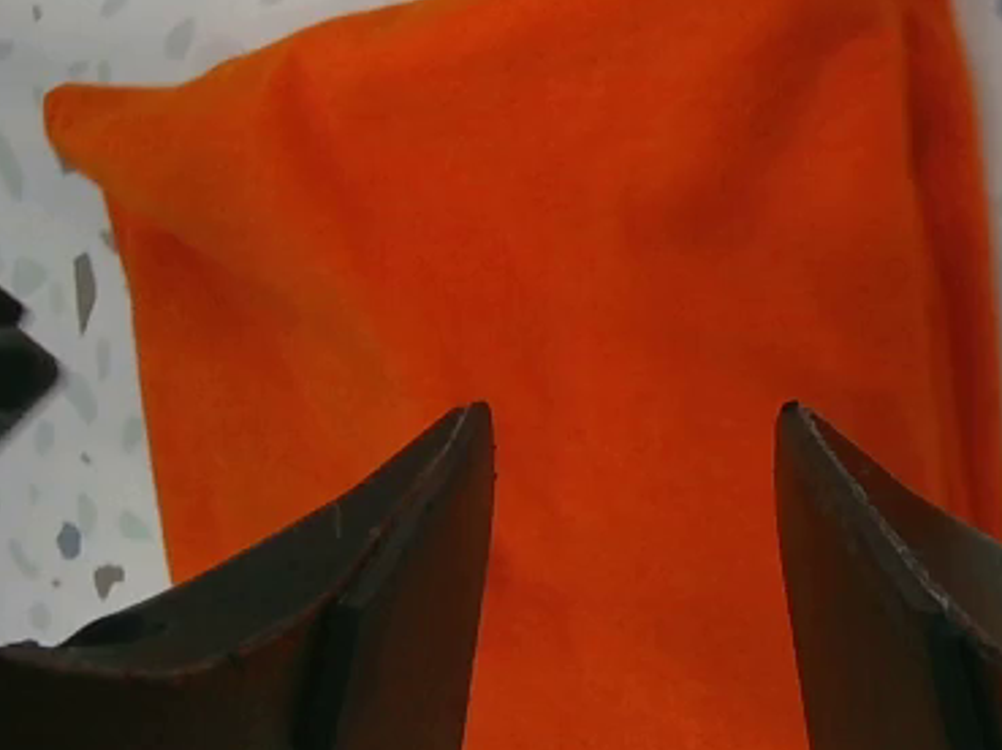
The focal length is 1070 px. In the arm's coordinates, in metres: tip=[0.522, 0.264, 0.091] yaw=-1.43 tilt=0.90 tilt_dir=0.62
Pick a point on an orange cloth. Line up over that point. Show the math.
Orange cloth: at (639, 186)
Going straight down, the gripper lands at: (786, 374)
Offset right in the picture ≈ -0.024 m
Offset up in the picture ≈ 0.035 m
Picture right, in the arm's axes = (cos(yaw), sin(yaw)) = (cos(-1.43), sin(-1.43)) = (0.140, -0.990)
Picture up, in the arm's axes = (-sin(yaw), cos(yaw)) = (0.990, 0.140)
Move = offset right × picture right + offset up × picture up = -0.024 × (0.140, -0.990) + 0.035 × (0.990, 0.140) = (0.031, 0.029) m
Goal = tip + move = (0.522, 0.264) + (0.031, 0.029) = (0.553, 0.293) m
Length of the move = √(0.031² + 0.029²) = 0.042 m
Lined up already (within 0.02 m)? 0.042 ≥ 0.02, so no
